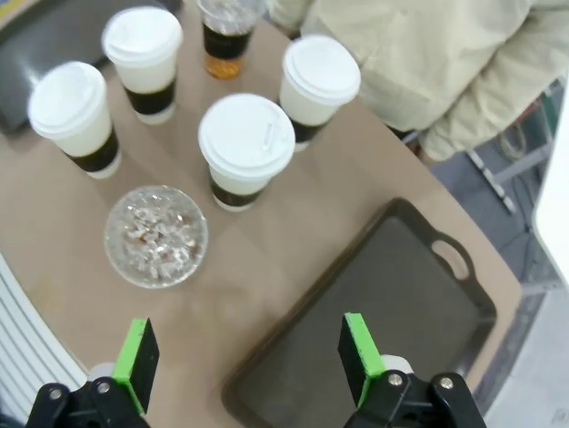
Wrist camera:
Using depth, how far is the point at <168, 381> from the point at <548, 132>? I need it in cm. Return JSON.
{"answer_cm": 297.6}
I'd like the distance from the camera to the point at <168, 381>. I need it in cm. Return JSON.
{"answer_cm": 36.3}
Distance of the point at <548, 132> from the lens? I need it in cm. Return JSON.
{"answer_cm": 201.6}
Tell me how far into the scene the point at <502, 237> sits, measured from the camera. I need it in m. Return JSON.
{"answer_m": 1.677}
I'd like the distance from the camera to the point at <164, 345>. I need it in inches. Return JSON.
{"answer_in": 14.7}
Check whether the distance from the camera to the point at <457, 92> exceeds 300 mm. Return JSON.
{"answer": true}
